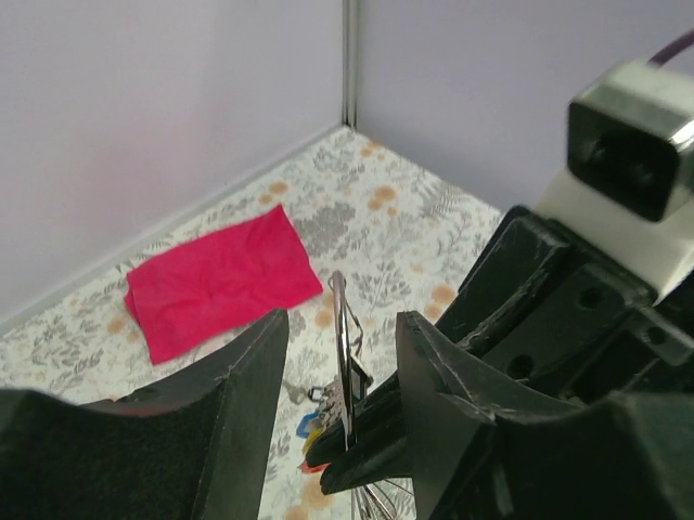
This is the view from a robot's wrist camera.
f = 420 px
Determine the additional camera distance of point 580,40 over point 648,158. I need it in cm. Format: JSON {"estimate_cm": 49.0}
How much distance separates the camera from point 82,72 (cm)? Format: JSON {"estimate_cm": 56.9}
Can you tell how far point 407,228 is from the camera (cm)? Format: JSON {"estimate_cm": 80.7}
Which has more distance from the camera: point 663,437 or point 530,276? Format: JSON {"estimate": "point 530,276"}
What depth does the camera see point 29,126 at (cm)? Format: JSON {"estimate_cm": 55.7}
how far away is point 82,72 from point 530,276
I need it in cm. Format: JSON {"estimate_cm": 65.7}
